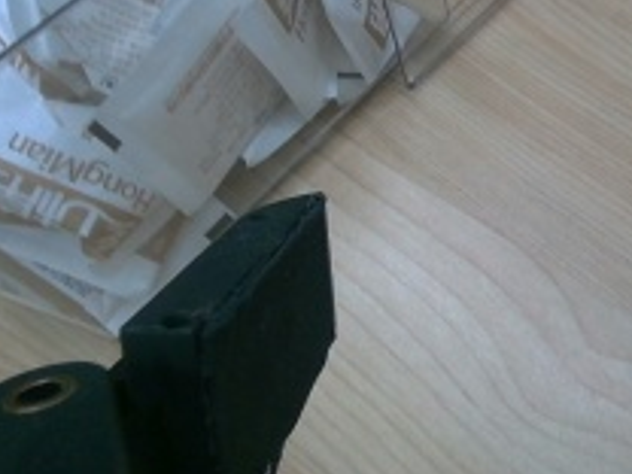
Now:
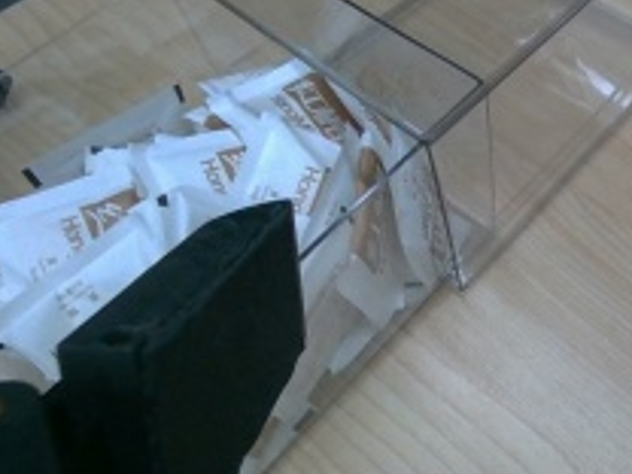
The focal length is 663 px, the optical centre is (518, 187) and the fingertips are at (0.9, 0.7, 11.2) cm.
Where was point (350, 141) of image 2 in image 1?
out of view
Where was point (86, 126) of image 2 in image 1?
out of view
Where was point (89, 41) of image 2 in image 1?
out of view
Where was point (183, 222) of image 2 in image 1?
out of view
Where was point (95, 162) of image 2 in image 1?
out of view
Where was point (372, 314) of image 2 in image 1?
[295, 95]
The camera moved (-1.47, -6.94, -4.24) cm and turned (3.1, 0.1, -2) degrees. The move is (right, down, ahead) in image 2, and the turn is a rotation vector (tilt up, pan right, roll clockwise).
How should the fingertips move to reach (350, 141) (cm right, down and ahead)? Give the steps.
Match in image 1: out of view, so can't triangulate
Depth ≈ 24.6 cm
Right of the camera = (x − centre x) × depth / focal length = (350 − 518) × 24.6 / 663 = -6.2 cm
Down from the camera = (y − centre y) × depth / focal length = (141 − 187) × 24.6 / 663 = -1.7 cm
From the fingertips = (right, down, depth) − fingertips = (-6.2, -1.7, 24.6) − (0.9, 0.7, 11.2) = (-7.1, -2.4, 13.4) cm
If I closed now, would that point be between the fingertips? no
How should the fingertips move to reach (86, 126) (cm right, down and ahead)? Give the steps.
Match in image 1: out of view, so can't triangulate
Depth ≈ 27.8 cm
Right of the camera ≈ -18.3 cm
Down from the camera ≈ -2.6 cm
From the fingertips = (right, down, depth) − fingertips = (-18.3, -2.6, 27.8) − (0.9, 0.7, 11.2) = (-19.2, -3.3, 16.6) cm
If I closed now, would that point be between the fingertips? no
